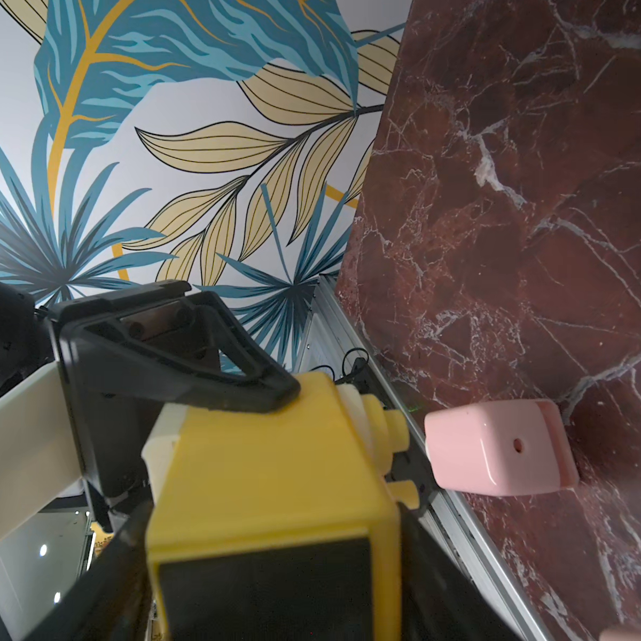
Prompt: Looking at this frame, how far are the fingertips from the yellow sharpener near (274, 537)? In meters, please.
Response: Around 0.030m to the yellow sharpener near (274, 537).

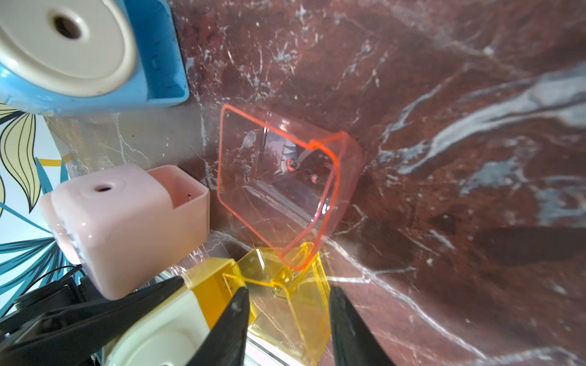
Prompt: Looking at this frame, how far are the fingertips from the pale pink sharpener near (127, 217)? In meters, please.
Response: Around 0.100m to the pale pink sharpener near (127, 217).

